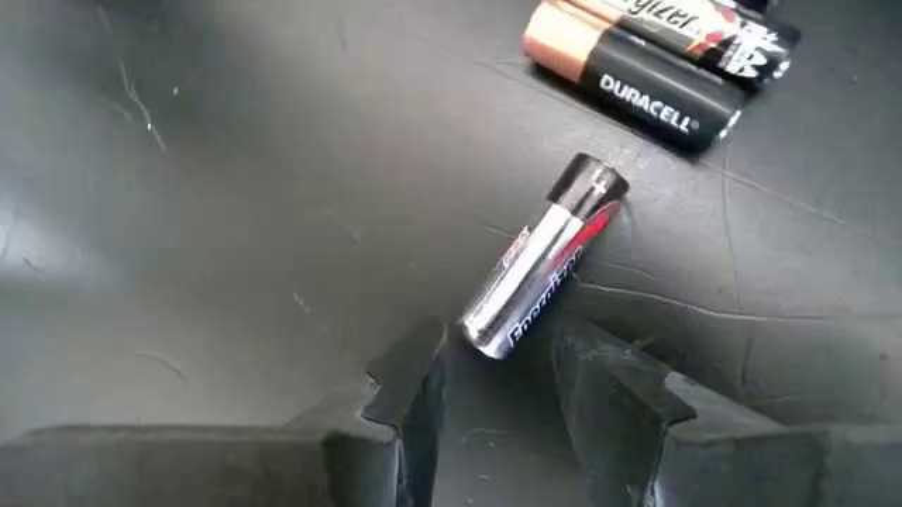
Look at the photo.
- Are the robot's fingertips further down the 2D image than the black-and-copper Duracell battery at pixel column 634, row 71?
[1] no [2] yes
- [2]
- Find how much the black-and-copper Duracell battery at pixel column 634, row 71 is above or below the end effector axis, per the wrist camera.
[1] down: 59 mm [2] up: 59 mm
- [2]
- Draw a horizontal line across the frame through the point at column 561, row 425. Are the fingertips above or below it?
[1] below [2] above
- [2]
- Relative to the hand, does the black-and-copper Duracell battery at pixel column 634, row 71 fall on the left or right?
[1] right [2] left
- [1]
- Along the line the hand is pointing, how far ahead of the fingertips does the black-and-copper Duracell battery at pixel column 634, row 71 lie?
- 7 mm
